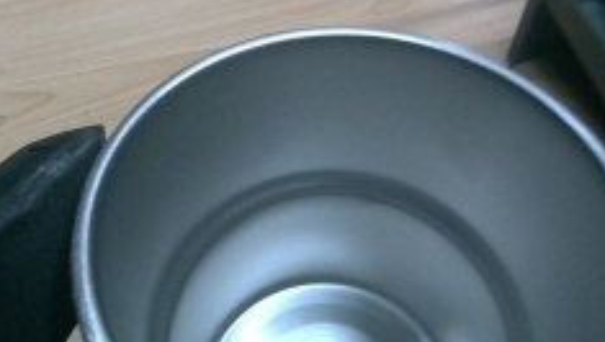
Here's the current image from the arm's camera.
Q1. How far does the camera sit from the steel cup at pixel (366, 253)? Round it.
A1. Roughly 0.12 metres from the viewpoint.

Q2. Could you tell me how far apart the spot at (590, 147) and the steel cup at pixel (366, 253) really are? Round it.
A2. Straight line: 0.06 metres.

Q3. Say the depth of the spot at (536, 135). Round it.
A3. Maybe 0.08 metres.

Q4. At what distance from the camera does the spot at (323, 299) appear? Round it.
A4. Roughly 0.14 metres.

